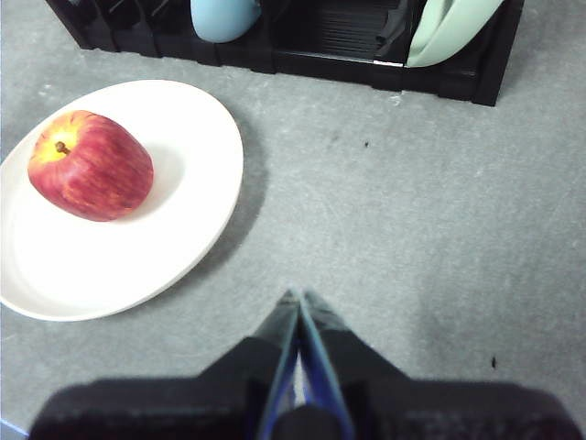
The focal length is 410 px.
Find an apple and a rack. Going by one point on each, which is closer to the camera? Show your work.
Apple: pixel (90, 169), depth ≈ 25.4 cm
Rack: pixel (341, 40), depth ≈ 35.7 cm
Depths: 25.4 < 35.7
Closer: apple
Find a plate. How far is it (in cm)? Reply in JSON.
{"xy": [71, 268], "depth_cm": 28.8}
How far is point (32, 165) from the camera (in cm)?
26.2
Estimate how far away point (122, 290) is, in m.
0.27
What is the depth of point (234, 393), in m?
0.06
